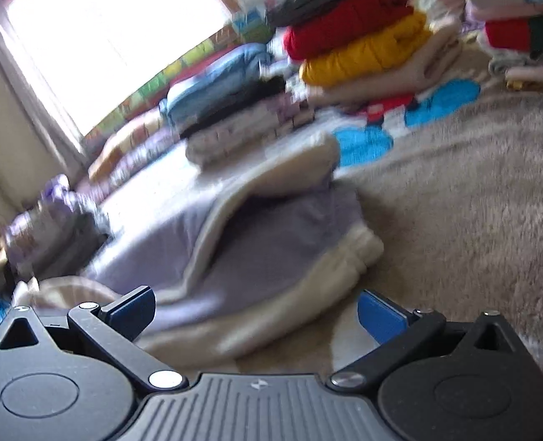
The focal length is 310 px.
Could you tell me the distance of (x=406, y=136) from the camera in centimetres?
26.4

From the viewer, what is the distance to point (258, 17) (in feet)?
4.898

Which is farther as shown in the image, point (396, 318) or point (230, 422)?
point (396, 318)

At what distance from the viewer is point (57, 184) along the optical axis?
603mm

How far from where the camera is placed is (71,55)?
151.4 cm

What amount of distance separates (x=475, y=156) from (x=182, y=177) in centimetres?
59.8

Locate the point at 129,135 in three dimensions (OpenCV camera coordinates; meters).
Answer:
(-0.714, -0.429, 1.409)

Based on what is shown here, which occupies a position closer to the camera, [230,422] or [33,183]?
[230,422]

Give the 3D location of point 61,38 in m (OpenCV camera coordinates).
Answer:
(-1.384, -1.222, 1.441)

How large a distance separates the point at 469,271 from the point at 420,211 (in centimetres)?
6.1

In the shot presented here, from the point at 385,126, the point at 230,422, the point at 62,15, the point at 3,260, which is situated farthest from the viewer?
the point at 62,15

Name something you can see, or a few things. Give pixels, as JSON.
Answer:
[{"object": "lilac-cream garment", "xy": [261, 236]}]

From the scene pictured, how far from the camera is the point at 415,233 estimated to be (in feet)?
0.573

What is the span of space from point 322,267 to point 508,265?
10.5cm

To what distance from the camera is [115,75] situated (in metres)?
1.638

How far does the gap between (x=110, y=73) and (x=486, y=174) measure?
2.075 meters

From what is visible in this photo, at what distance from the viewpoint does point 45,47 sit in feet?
4.707

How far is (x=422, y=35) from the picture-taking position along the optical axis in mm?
361
